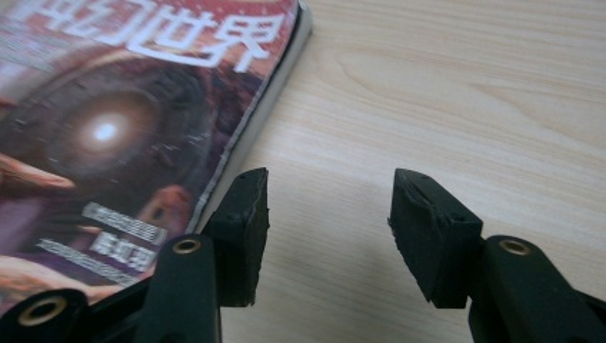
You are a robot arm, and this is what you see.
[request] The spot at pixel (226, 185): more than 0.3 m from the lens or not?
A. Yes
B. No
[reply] B. No
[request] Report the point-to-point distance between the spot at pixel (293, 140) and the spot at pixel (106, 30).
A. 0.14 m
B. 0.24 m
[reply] A. 0.14 m
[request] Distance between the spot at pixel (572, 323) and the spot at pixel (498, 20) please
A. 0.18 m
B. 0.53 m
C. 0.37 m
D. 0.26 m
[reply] A. 0.18 m
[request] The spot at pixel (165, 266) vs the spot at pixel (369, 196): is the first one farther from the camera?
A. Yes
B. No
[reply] B. No
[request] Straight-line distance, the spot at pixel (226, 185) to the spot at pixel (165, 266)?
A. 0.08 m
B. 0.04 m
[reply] A. 0.08 m
